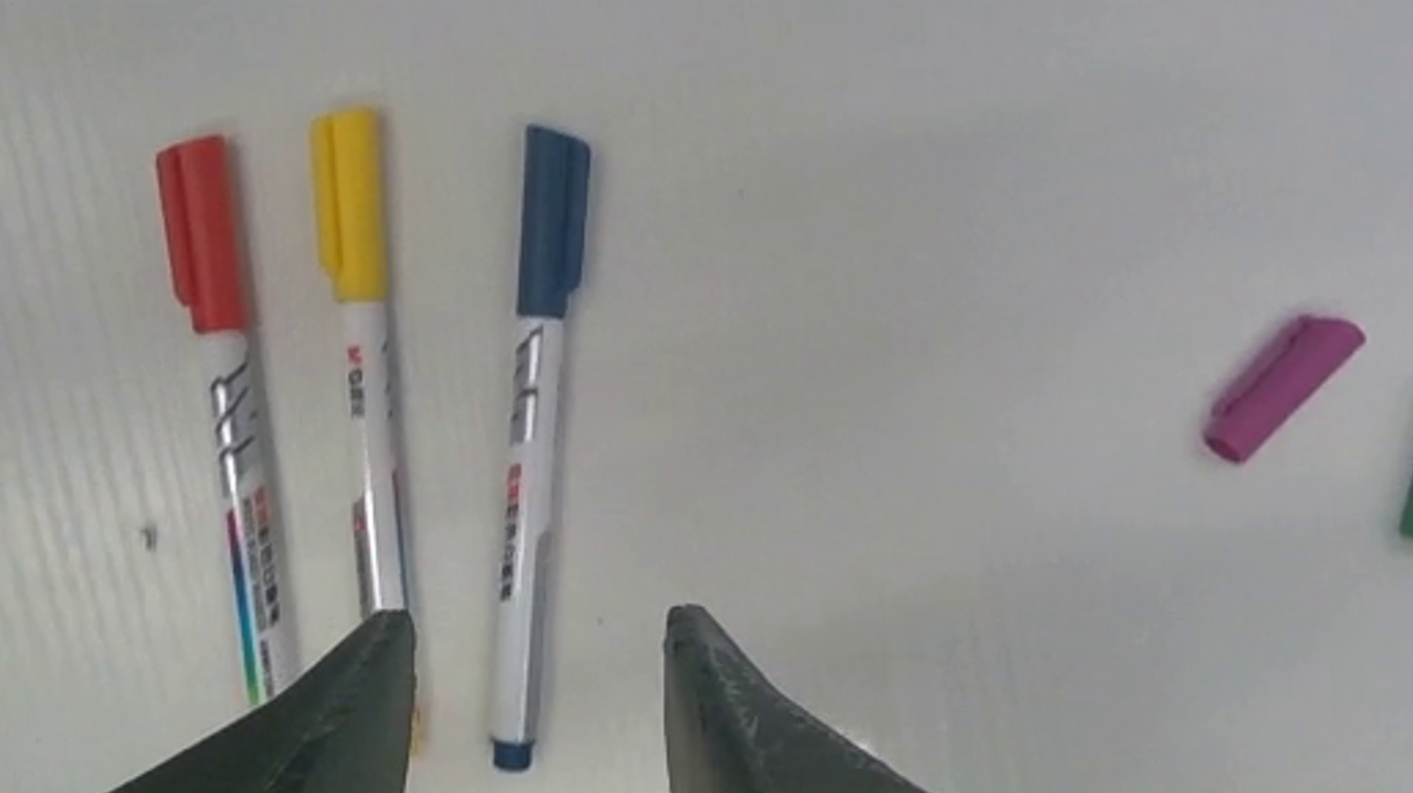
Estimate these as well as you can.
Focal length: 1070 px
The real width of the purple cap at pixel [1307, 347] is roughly 15 millimetres.
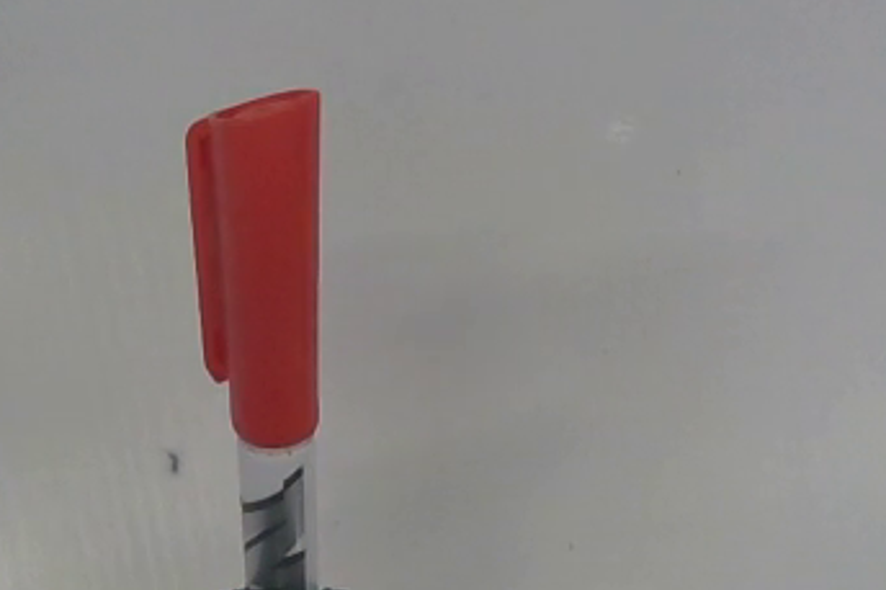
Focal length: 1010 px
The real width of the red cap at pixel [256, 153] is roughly 14 millimetres.
